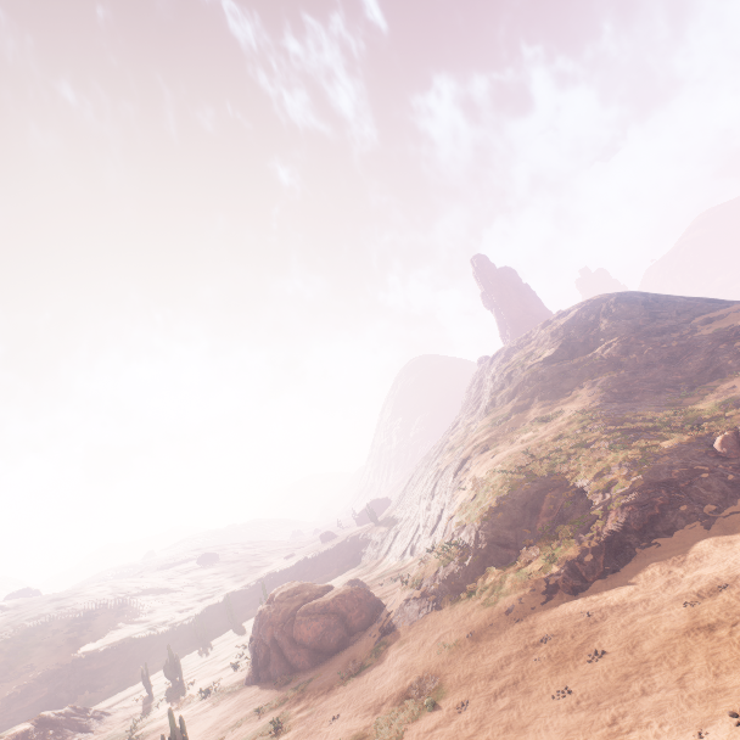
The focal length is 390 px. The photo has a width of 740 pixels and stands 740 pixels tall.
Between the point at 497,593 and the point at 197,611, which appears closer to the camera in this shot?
the point at 497,593

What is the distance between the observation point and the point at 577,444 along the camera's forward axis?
31439mm

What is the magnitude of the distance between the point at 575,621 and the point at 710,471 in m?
13.2

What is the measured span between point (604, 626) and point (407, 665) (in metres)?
9.47

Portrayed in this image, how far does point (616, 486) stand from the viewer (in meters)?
24.0

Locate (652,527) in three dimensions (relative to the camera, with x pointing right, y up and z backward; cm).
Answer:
(1523, -851, -2066)

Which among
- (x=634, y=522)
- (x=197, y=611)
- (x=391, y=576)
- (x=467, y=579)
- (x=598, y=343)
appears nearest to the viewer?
(x=634, y=522)

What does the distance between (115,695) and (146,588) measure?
32.6m

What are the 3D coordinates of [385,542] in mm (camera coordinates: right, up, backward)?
(2440, -26833, -60081)

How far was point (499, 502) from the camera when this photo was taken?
27.7 meters

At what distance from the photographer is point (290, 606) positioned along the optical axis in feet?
95.5

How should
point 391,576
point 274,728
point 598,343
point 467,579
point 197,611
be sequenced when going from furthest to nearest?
1. point 197,611
2. point 598,343
3. point 391,576
4. point 467,579
5. point 274,728

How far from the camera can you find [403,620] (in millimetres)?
23773

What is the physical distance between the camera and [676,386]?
3819 cm

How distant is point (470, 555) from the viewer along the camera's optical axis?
2535 cm

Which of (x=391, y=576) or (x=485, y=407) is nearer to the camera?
(x=391, y=576)

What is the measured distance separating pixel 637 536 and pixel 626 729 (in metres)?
12.7

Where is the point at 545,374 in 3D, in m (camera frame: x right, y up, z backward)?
(24.00, -0.69, -52.74)

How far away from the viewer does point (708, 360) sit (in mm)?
38681

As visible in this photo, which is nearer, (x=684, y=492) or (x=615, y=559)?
(x=615, y=559)

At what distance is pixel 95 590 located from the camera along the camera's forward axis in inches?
2961

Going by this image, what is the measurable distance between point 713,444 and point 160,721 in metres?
43.5

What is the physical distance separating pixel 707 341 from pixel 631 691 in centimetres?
4312
